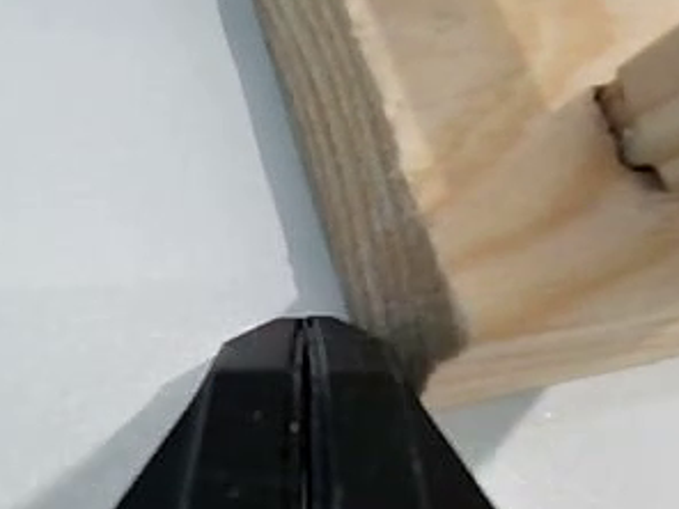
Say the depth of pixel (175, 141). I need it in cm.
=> About 11.8 centimeters
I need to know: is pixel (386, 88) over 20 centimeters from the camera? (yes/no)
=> No
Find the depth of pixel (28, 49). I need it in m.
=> About 0.117 meters
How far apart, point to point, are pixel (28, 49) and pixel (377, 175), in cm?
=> About 6.5 centimeters
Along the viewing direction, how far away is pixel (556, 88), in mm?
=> About 104 millimeters
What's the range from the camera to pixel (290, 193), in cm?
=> About 12.1 centimeters
